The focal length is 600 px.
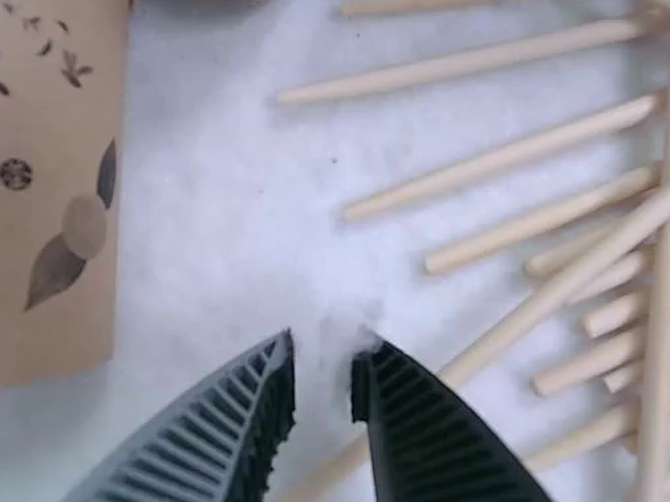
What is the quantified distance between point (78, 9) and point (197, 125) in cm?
4.2

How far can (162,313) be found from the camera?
0.145 m

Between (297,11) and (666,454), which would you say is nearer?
(666,454)

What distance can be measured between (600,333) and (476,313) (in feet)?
0.082

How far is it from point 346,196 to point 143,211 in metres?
0.051

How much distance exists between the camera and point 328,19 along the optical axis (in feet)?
0.493

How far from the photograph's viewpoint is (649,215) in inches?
4.80

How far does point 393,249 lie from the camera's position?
0.139 meters

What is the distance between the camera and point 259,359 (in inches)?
4.80

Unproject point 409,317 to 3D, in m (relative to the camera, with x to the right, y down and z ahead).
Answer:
(0.017, 0.015, 0.136)

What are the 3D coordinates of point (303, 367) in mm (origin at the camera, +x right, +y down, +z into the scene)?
(-7, 27, 139)

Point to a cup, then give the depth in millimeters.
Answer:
(11, 163), 104 millimeters

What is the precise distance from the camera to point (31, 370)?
0.107 metres

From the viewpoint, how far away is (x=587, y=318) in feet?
0.412

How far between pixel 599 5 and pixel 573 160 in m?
0.038

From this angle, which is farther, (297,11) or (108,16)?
(297,11)

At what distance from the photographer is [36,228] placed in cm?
10.8
